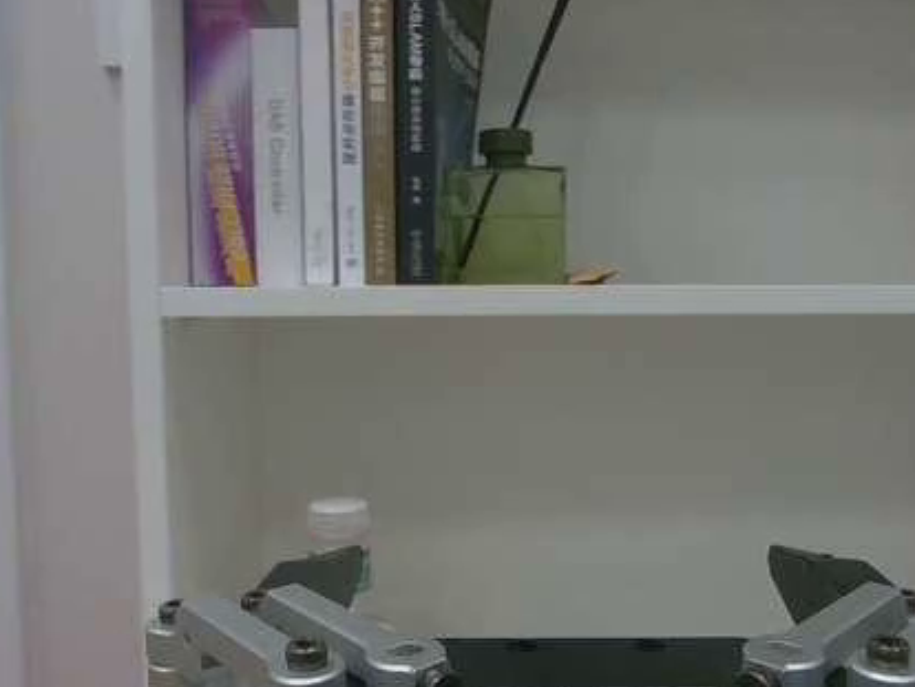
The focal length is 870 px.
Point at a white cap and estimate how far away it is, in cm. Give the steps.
Position in the image: (339, 522)
Edges: (308, 521), (370, 521)
Size in pixels = 370 - 308 = 62 px
Real size ≈ 4.0 cm
Depth = focal length * real size / size in pixels = 870 * 4.0 / 62 = 56.1 cm
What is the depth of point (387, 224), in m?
0.578
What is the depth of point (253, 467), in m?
0.751
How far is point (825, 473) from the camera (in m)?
0.810
